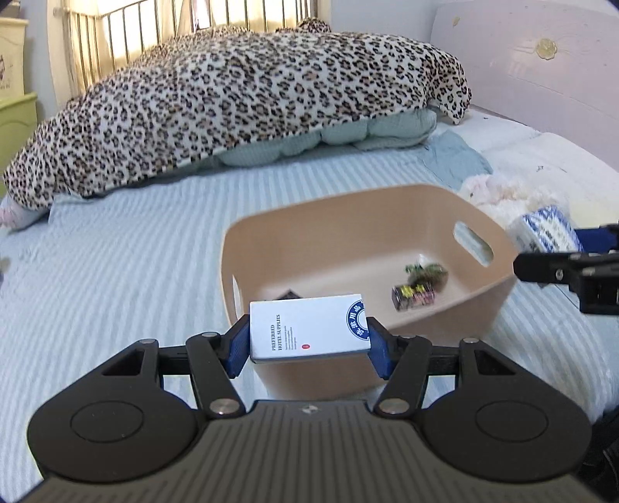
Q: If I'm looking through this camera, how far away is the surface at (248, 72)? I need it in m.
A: around 0.593 meters
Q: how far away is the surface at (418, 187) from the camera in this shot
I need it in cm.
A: around 35.9 centimeters
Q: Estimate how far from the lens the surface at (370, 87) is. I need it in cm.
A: around 65.2 centimeters
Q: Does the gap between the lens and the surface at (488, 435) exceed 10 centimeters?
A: nope
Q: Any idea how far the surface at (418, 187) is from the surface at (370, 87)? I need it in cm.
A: around 45.1 centimeters
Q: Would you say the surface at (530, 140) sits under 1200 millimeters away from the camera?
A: yep
